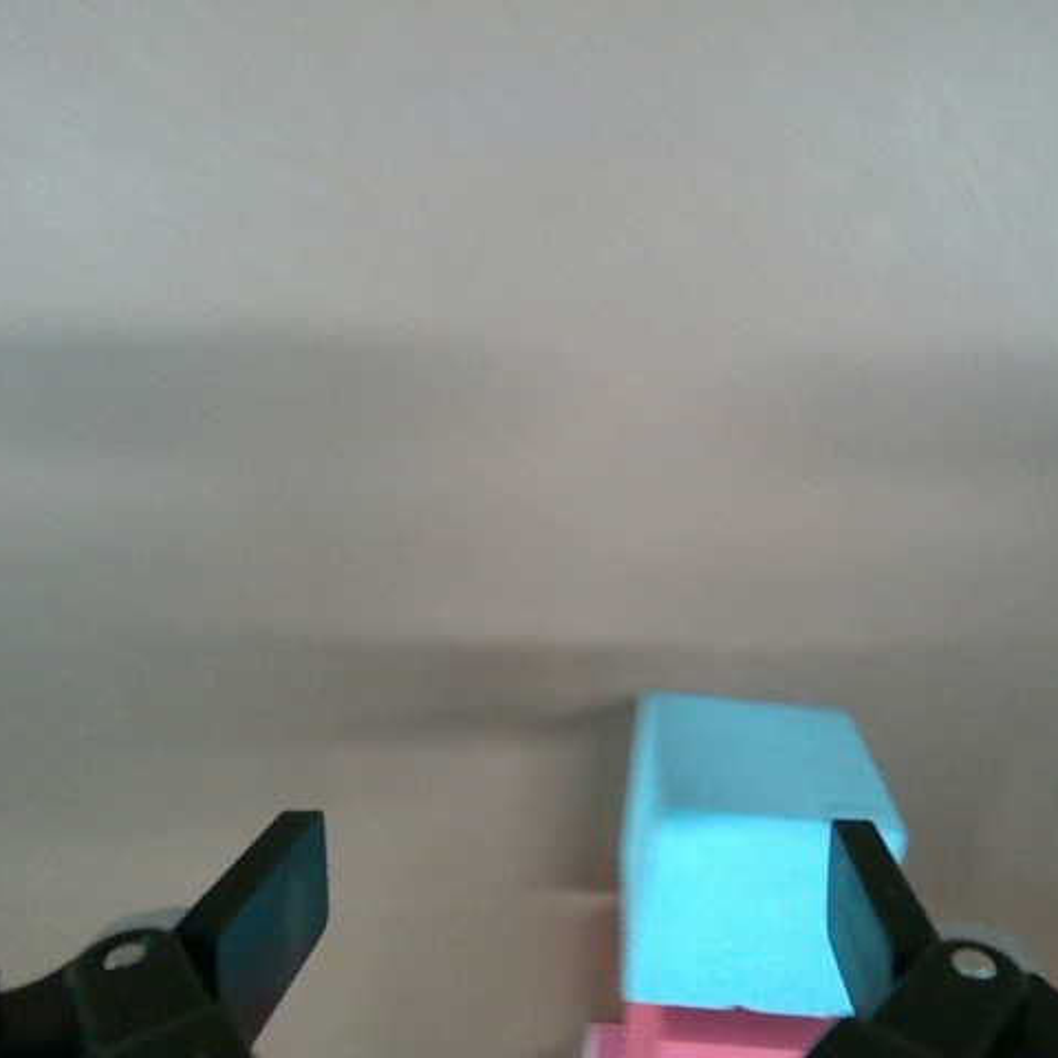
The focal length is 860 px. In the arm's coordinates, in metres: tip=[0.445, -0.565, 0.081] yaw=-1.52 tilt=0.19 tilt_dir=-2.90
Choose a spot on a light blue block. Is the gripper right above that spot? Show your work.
Light blue block: pixel (741, 783)
Spot straight below the gripper: (585, 675)
Offset right in the image ≈ 0.038 m
Offset up in the image ≈ -0.007 m
Image right, in the arm's axes = (cos(yaw), sin(yaw)) = (cos(-1.52), sin(-1.52)) = (0.051, -0.999)
Image up, in the arm's axes = (-sin(yaw), cos(yaw)) = (0.999, 0.051)
Move = offset right · image right + offset up · image up = 0.038 · (0.051, -0.999) + (-0.007) · (0.999, 0.051) = (-0.005, -0.038) m
Goal = tip + move = (0.445, -0.565) + (-0.005, -0.038) = (0.440, -0.603) m
Length of the move = √((-0.005)² + (-0.038)²) = 0.038 m
Lined up (within 0.02 m)? 0.038 ≥ 0.02, so no
